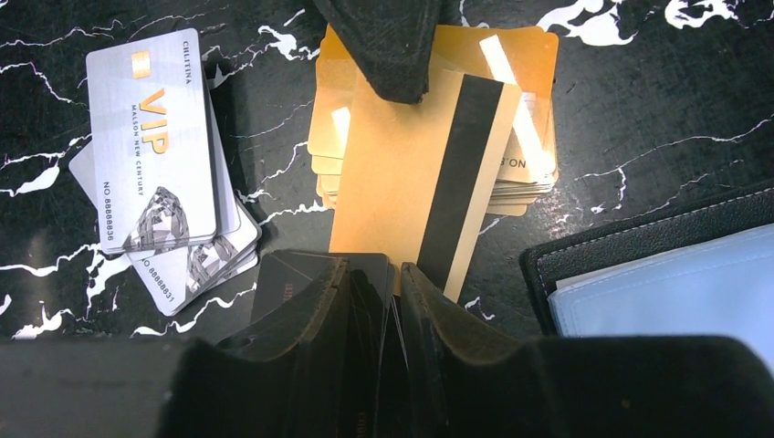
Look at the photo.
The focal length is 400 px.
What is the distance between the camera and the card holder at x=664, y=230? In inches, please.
5.6 inches.
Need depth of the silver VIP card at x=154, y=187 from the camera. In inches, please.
6.3 inches.
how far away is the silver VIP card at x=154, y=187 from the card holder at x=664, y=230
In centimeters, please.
19.8 centimeters.
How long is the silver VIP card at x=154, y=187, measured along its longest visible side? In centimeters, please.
8.8 centimeters.
